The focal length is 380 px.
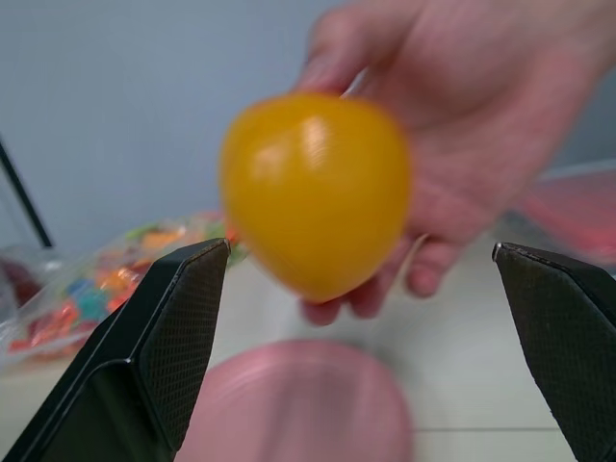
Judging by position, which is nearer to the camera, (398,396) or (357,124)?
(357,124)

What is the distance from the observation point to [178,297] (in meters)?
0.070

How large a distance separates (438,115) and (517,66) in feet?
0.097

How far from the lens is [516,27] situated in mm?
123

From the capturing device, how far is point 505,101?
0.443 ft

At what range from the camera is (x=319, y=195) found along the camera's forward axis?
3.64 inches

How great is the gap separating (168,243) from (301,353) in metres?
0.343

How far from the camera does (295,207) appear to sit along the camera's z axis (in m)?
0.093

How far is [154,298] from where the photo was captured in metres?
0.067

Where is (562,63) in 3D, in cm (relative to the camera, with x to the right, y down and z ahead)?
(8.9, -5.7, 12.8)

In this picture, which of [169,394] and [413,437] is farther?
[413,437]

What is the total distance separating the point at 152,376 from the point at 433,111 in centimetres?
13.0

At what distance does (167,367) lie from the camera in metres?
0.065

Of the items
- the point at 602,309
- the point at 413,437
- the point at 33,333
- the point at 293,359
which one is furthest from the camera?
the point at 33,333

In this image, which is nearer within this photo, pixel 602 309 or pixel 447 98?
pixel 602 309

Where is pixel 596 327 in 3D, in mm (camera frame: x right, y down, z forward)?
(51, 17, 65)

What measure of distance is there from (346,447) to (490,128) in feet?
0.703

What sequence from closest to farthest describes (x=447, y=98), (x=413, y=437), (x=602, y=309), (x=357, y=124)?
1. (x=602, y=309)
2. (x=357, y=124)
3. (x=447, y=98)
4. (x=413, y=437)

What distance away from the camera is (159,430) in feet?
0.209

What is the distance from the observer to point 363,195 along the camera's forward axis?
9.4 cm

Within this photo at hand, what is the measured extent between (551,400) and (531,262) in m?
0.029

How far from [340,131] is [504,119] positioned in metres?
0.077

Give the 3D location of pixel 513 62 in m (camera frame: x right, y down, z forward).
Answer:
(0.071, -0.057, 0.127)
